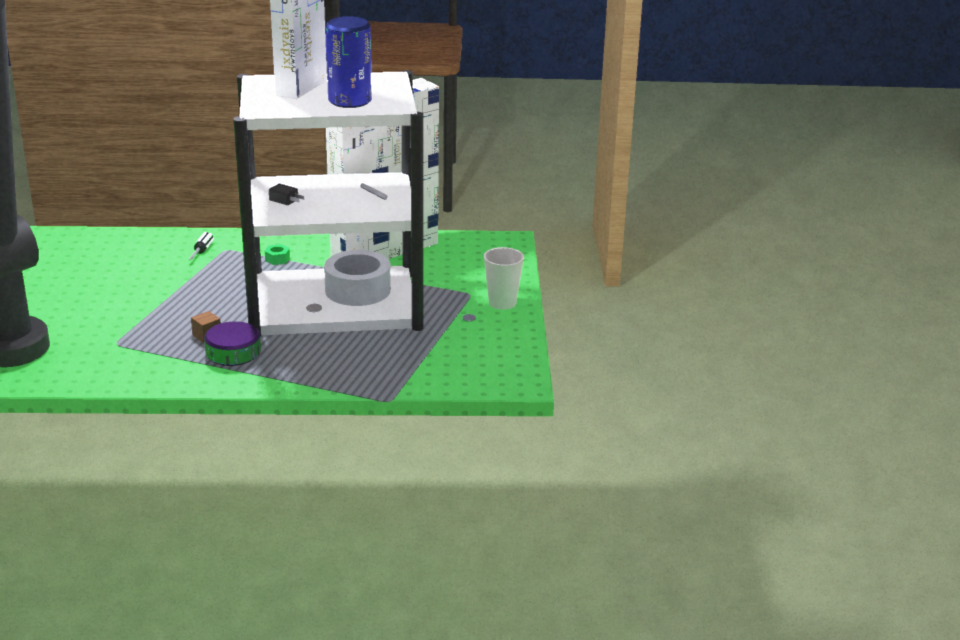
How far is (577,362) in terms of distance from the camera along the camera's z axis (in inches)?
132.19

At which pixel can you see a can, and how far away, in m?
(348, 61), 1.986 m

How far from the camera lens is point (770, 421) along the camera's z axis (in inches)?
123.74

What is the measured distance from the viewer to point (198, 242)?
239.9 cm

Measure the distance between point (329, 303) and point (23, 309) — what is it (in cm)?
47.4

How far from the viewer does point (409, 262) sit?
2.328 metres

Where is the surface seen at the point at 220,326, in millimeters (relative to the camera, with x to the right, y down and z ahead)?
(-403, 10, 2110)

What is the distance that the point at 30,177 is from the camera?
11.824 feet

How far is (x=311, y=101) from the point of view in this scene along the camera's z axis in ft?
6.716

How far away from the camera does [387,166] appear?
231.5cm

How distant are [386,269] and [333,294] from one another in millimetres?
96

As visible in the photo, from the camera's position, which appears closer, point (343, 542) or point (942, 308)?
point (343, 542)

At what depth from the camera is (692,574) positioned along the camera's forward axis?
104.77 inches

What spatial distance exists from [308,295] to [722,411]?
4.231ft

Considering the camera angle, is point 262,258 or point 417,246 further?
point 262,258

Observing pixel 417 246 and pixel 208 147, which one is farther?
pixel 208 147

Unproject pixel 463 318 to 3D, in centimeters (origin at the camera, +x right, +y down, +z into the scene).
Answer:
(-2.7, -0.2, 221.9)

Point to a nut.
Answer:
[277, 254]

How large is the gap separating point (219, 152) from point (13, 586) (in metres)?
1.385
